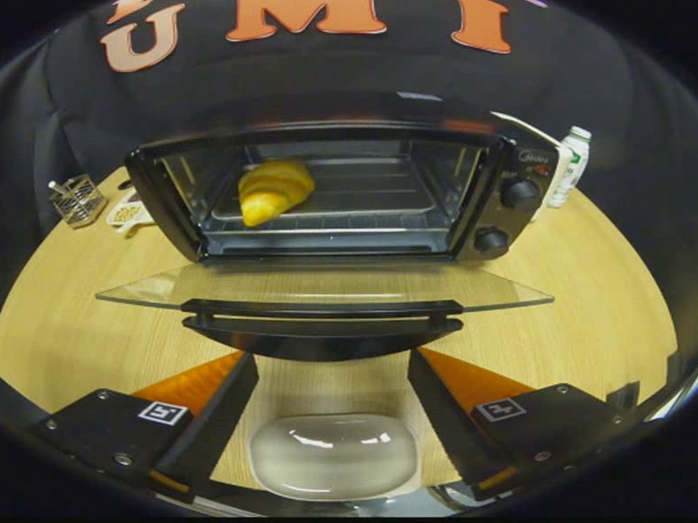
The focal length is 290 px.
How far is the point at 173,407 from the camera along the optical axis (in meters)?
0.072

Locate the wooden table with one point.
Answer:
(584, 316)

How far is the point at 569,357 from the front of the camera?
24.9cm

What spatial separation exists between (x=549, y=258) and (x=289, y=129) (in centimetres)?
38.8

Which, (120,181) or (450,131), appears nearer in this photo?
(450,131)

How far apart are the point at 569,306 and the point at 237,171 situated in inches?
19.96

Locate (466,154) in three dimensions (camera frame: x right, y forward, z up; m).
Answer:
(0.108, 0.232, 0.110)

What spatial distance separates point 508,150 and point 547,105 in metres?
0.688

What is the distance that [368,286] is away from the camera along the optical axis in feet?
1.052

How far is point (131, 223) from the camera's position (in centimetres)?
39.0

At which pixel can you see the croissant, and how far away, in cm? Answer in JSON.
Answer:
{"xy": [274, 189], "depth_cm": 29.5}

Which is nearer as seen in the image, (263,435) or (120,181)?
(263,435)

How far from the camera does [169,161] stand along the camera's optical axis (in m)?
0.213

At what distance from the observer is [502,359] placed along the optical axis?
0.838 feet

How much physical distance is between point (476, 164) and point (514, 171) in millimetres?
35

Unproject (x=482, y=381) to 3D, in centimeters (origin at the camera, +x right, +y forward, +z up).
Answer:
(5.6, 10.3, -5.7)

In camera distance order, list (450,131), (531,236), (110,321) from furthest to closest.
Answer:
1. (531,236)
2. (110,321)
3. (450,131)

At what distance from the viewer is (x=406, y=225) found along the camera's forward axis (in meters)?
0.314

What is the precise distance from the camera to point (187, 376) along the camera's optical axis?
0.346 ft
